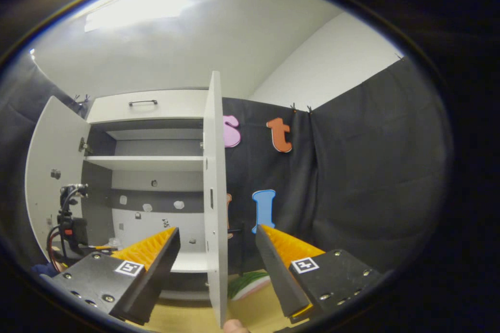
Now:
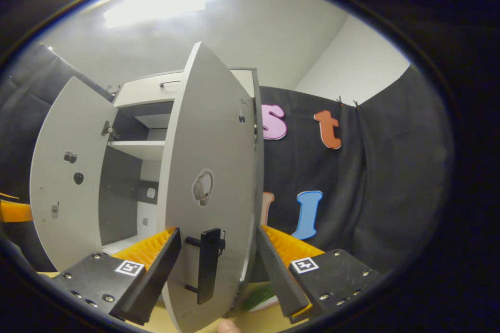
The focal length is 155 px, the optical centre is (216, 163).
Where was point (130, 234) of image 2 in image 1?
[109, 239]
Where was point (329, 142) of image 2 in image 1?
[280, 146]
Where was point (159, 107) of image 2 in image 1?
[129, 124]
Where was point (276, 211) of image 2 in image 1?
[234, 209]
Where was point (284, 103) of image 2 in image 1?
[239, 113]
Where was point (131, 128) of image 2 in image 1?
[102, 142]
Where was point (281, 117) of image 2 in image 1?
[235, 126]
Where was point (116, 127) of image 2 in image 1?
[90, 143]
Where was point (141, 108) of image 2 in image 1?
[112, 125]
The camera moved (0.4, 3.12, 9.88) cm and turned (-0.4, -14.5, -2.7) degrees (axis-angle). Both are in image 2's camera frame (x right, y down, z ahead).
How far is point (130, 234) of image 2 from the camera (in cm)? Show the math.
In image 1: (109, 239)
Lens distortion: too large to triangulate
Depth by eye ≈ 57.4 cm
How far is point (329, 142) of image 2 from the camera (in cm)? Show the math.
In image 1: (280, 146)
Lens distortion: too large to triangulate
Depth by eye ≈ 68.5 cm
